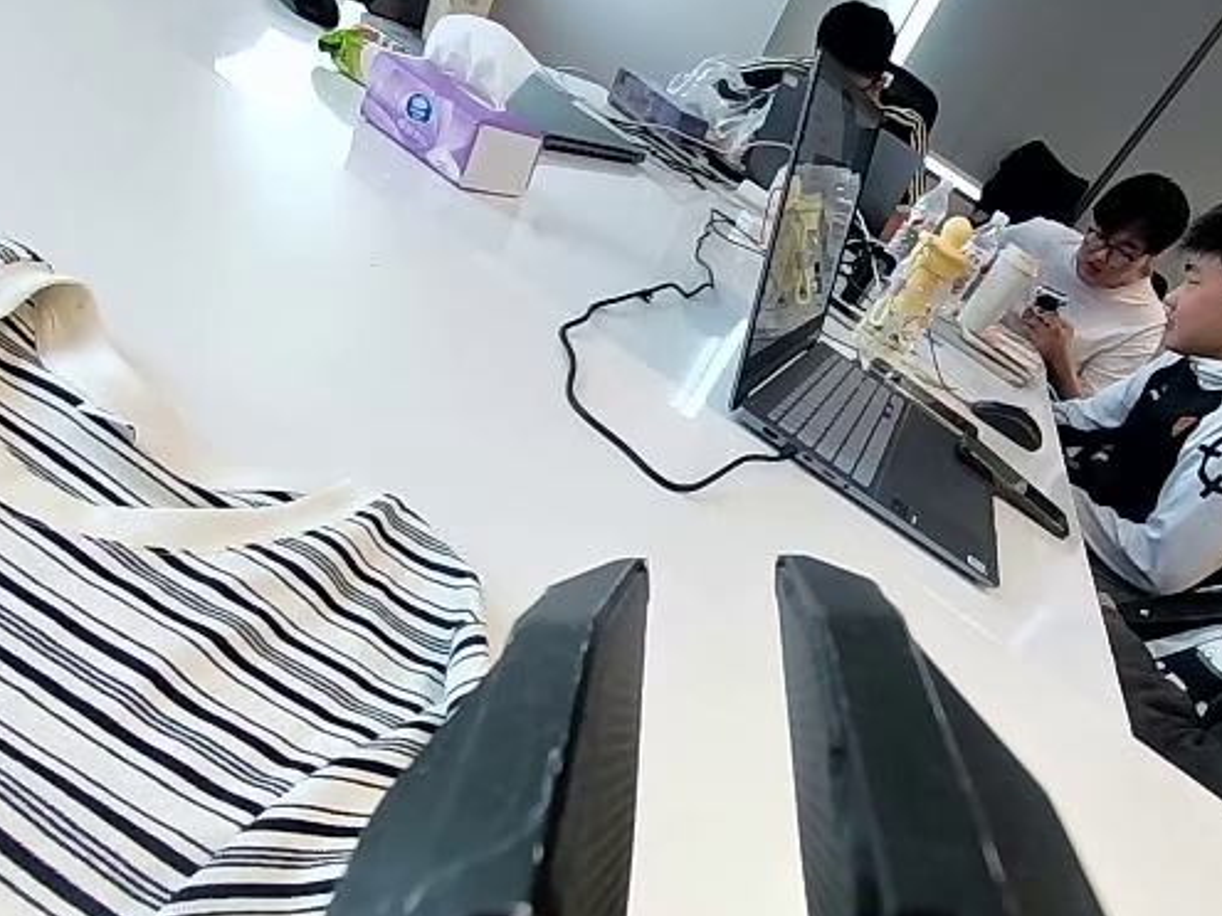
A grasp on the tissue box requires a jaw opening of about 6.8 centimetres.
